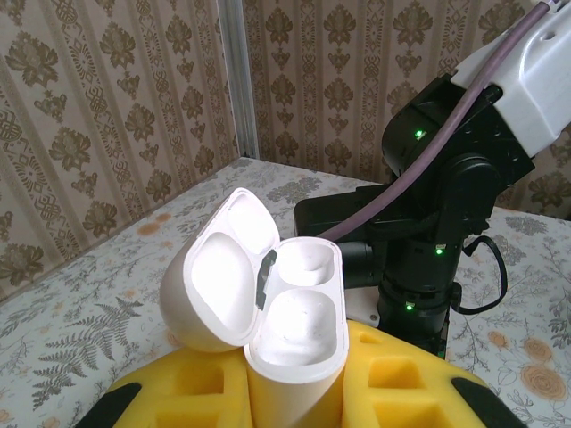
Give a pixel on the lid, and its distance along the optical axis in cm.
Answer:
(223,276), 7.4 cm

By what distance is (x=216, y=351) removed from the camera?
0.066m

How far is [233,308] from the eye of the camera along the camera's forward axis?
7.0cm

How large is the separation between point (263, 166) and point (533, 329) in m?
0.613

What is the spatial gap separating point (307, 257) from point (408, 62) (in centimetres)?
65.9

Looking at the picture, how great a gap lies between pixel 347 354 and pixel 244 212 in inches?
1.97

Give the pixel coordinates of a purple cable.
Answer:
(419, 160)

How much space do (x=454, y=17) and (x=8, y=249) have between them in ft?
2.632

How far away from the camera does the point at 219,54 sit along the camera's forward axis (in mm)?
798

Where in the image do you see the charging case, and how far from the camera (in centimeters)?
(290, 312), 8.0 centimeters

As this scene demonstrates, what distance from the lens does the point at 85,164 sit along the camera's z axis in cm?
59.2

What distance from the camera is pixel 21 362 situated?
1.348ft

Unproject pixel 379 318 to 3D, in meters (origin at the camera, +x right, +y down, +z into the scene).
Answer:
(0.082, 0.094, 0.311)

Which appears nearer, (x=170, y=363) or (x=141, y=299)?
(x=170, y=363)

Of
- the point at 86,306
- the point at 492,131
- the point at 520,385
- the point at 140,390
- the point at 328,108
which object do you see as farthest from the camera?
the point at 328,108

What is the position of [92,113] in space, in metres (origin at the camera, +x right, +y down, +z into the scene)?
(-0.332, -0.171, 0.583)

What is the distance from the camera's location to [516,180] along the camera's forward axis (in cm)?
21.0

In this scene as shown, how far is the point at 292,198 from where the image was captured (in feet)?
2.302

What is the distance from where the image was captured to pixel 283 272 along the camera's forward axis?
0.095 meters
